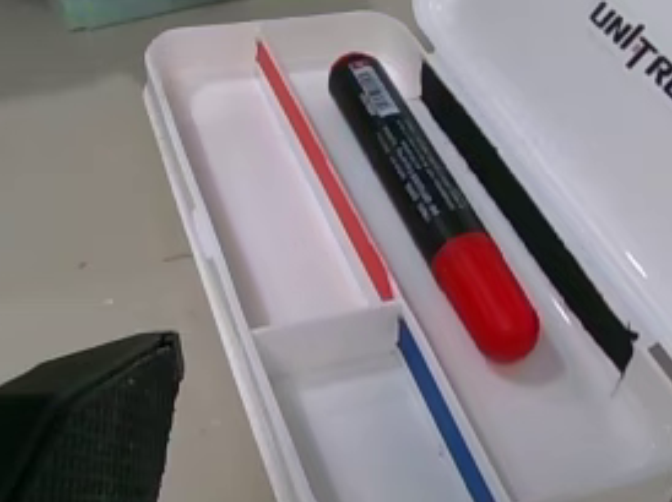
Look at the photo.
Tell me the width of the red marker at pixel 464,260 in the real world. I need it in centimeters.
1.6 centimeters
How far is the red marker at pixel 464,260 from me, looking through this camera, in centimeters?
23.5 centimeters
